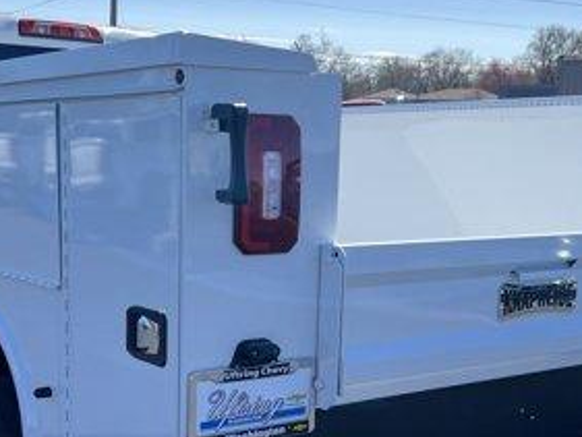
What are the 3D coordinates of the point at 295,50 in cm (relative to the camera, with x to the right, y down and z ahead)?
(1, -40, 260)

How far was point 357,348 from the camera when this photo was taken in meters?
2.77

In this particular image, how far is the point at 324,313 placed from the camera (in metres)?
2.70

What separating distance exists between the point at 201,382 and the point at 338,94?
0.80 meters

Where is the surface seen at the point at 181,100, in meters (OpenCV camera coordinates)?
(-0.25, -0.27, 2.45)

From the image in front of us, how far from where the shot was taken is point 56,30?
5578 mm

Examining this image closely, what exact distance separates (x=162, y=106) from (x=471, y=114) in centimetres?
264

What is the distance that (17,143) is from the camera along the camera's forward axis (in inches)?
124

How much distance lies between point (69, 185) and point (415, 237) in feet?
8.26

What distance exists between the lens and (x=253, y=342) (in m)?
2.56

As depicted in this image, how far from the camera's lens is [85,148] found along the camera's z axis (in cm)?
280

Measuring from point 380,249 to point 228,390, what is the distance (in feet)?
1.87

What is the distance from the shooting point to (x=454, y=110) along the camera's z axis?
16.2ft

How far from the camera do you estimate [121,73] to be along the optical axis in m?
2.61

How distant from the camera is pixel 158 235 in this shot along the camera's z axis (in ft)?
8.29

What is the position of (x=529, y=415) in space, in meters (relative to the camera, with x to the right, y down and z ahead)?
(0.74, 0.61, 3.29)

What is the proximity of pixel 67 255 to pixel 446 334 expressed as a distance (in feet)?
3.52

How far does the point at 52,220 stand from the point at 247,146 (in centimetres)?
74
